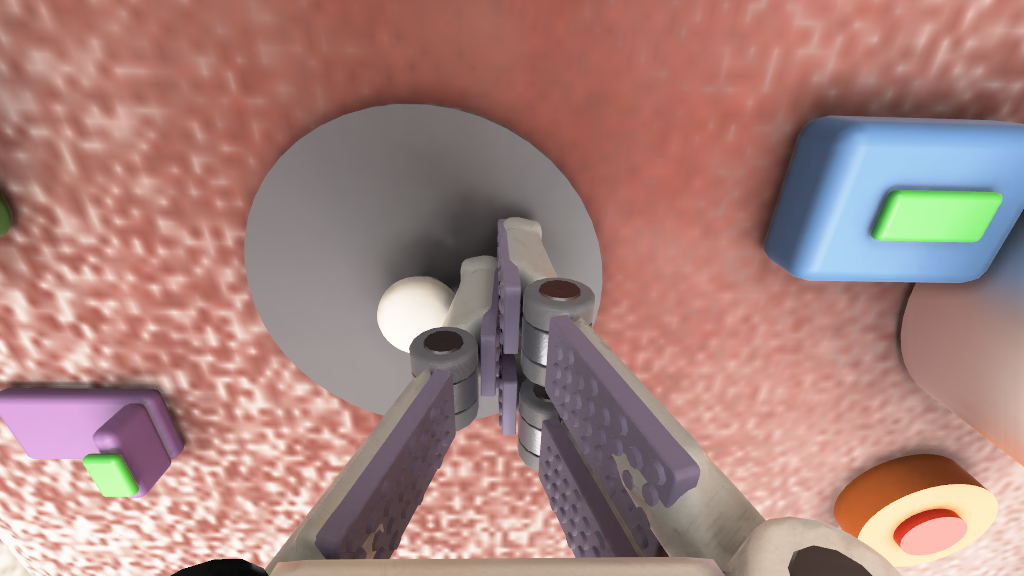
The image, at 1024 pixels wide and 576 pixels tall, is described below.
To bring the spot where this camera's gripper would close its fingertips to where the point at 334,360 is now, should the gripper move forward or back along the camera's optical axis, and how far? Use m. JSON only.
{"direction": "forward", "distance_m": 0.028}

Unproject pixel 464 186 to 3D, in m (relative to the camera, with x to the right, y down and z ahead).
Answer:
(-0.014, -0.031, 0.130)

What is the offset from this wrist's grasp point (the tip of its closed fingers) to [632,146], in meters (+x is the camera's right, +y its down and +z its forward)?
(0.041, -0.048, 0.000)

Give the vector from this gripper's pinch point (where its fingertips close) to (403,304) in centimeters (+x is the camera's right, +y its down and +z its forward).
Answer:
(-2.8, 0.0, -0.5)

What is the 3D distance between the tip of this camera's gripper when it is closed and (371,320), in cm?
5.1

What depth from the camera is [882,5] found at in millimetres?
115

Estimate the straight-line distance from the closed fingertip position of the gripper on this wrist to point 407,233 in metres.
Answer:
0.038

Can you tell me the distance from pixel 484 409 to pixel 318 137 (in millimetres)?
113

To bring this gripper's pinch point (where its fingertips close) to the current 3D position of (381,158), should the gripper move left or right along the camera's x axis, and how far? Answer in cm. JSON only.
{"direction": "left", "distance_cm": 3.5}

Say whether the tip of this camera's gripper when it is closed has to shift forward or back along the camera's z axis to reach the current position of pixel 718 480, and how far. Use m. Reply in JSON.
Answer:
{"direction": "back", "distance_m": 0.078}

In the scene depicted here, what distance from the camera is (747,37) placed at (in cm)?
11.8

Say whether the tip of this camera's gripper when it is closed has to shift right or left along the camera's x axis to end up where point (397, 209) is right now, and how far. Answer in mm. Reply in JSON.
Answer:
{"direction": "left", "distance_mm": 32}

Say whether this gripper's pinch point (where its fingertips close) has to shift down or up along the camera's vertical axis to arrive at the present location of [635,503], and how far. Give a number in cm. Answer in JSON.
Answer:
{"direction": "down", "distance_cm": 2.5}

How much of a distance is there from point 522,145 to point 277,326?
106 millimetres

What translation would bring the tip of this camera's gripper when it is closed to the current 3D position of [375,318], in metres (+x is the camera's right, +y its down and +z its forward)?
(-0.044, 0.006, 0.020)

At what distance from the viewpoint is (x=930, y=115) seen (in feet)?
0.421

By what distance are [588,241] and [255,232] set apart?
106 millimetres

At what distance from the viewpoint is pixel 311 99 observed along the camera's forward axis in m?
0.123

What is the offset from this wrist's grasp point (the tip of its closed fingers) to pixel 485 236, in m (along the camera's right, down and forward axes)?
(-0.005, -0.021, 0.007)

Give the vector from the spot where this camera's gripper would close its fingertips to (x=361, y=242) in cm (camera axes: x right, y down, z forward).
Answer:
(-4.5, -1.9, 0.7)
